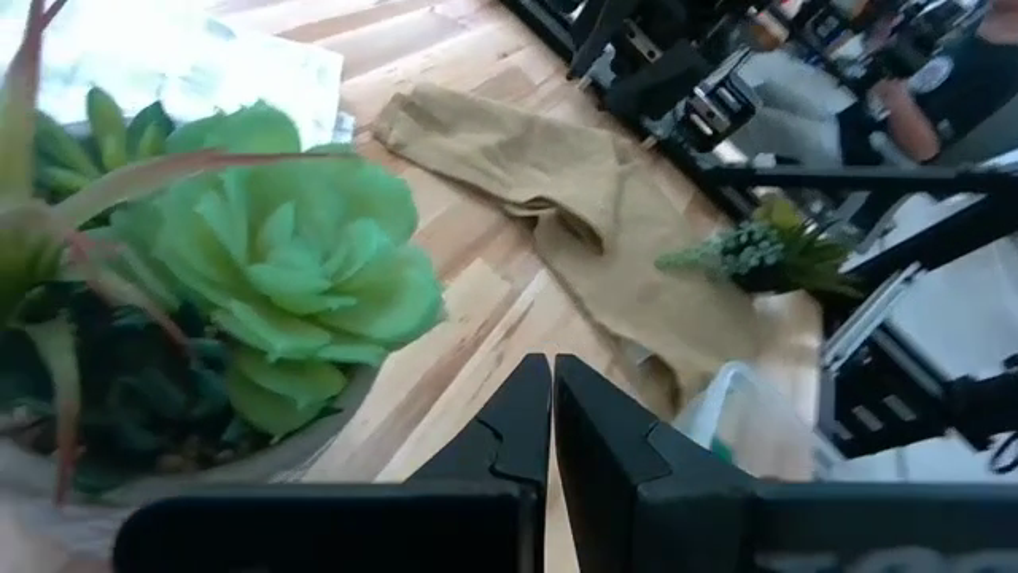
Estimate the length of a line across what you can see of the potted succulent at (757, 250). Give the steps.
True span ≈ 9.3 cm
Edge pixels: (757, 293), (759, 207)
Span in the image = sqrt((759 - 757)^2 + (293 - 207)^2) = 86 px
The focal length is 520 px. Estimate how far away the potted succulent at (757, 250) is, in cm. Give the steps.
Distance = focal length * true span / span in the image = 520 * 9.3 / 86 = 56.2 cm
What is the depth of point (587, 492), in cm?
7.9
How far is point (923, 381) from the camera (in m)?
0.66
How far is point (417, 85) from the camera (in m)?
0.46
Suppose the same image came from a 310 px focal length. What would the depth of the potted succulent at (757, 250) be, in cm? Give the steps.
Distance = focal length * true span / span in the image = 310 * 9.3 / 86 = 33.5 cm
